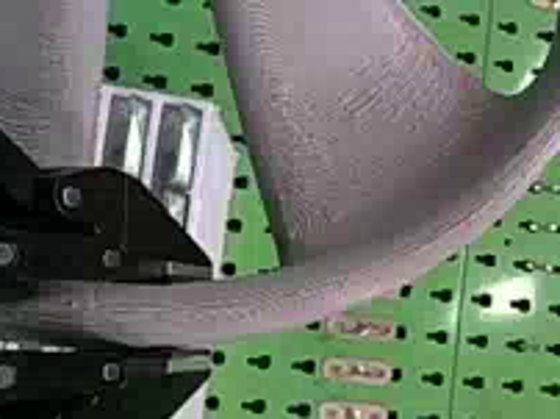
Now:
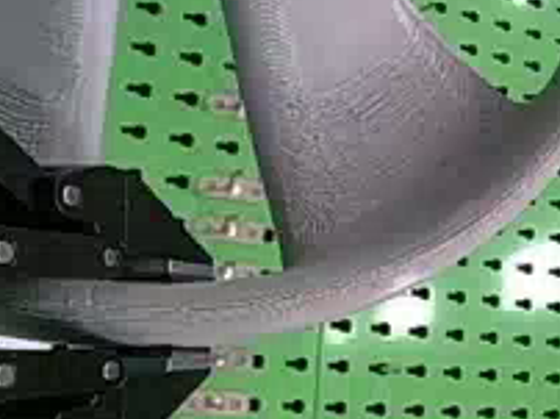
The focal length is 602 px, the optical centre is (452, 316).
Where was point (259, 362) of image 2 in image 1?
[401, 333]
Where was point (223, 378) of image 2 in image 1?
[366, 347]
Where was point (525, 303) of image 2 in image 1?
out of view
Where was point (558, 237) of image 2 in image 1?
out of view
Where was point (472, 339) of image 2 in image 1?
out of view
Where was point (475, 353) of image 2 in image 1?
out of view
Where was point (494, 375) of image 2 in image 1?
out of view
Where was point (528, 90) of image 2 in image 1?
out of view
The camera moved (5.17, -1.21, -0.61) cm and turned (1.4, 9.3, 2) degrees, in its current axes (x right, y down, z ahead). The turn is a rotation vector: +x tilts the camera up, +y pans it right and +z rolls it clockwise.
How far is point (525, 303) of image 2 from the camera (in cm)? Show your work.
In image 1: out of view, so can't triangulate
Depth ≈ 83.3 cm
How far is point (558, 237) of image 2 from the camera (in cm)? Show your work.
In image 1: out of view, so can't triangulate
Depth ≈ 86.0 cm
